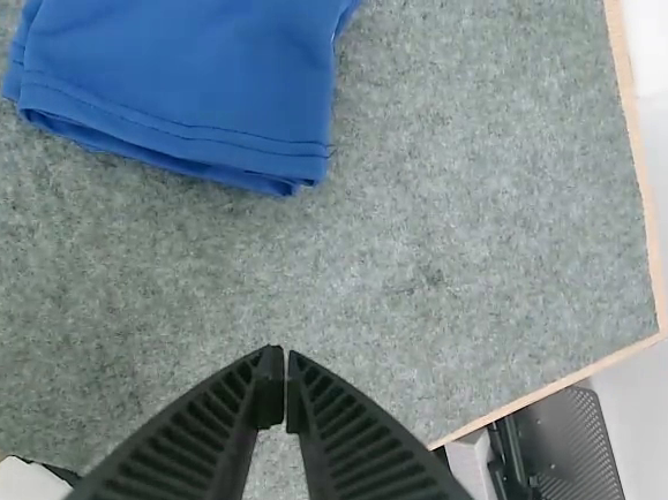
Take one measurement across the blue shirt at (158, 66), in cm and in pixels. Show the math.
Physical span ≈ 14.2 cm
Opposite edges: (14, 39), (331, 100)
Apparent span = sqrt((331 - 14)^2 + (100 - 39)^2) = 323 px
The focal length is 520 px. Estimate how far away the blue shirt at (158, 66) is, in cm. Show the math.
Depth = focal length * physical span / apparent span = 520 * 14.2 / 323 = 22.9 cm
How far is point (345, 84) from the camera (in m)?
0.301
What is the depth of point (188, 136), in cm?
24.2
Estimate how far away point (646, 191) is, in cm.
39.1
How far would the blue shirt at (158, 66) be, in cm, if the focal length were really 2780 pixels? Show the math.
Depth = focal length * physical span / apparent span = 2780 * 14.2 / 323 = 122.2 cm
